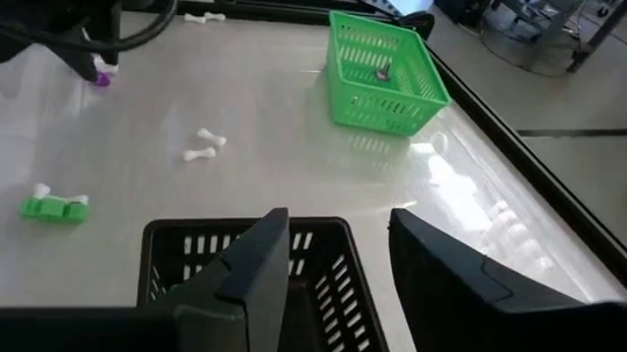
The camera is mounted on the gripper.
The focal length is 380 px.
Input: Suppose the gripper extends 60 cm forward. Do the fingertips end up short of the point level with the green basket located at (x=390, y=105)? (yes/no)
Output: No.
Input: left or right: which way must the green basket located at (x=390, y=105) be moved to line up with the gripper?
Output: Left.
Input: Answer farther or closer: relative to the camera, which way must the black basket located at (x=333, y=343) move to reach the green basket located at (x=390, y=105)?
Output: Farther.
Input: From the black basket located at (x=333, y=343), which vertical direction in the image leads to the green basket located at (x=390, y=105)? Say up or down.
Output: Up.
